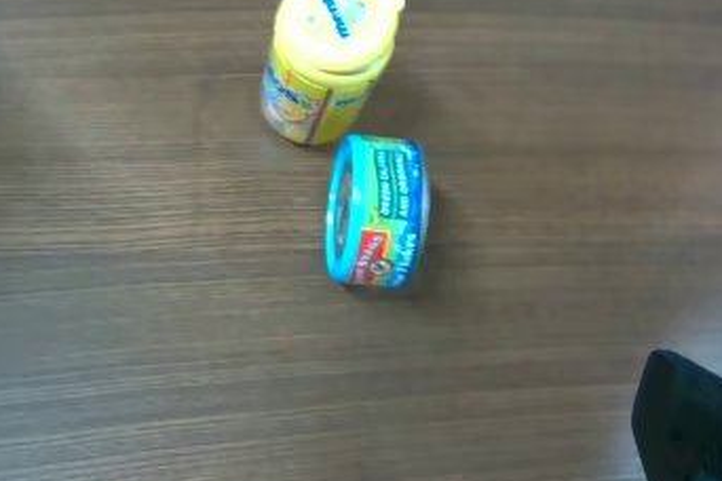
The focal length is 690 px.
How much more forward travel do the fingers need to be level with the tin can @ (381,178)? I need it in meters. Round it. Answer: 0.20 m
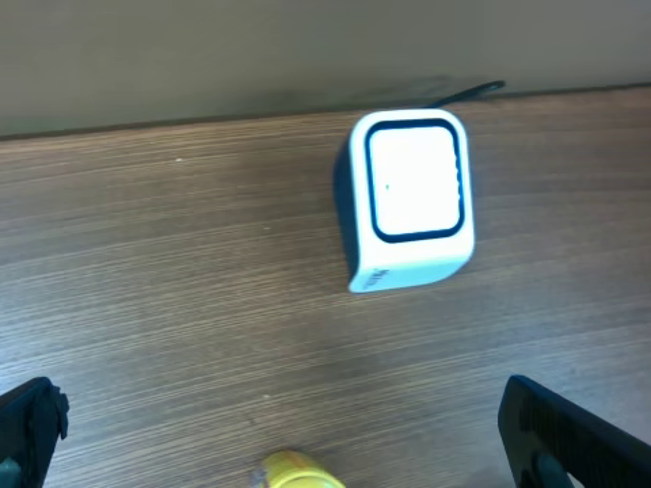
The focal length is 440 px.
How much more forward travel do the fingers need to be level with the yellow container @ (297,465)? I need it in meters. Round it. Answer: 0.11 m
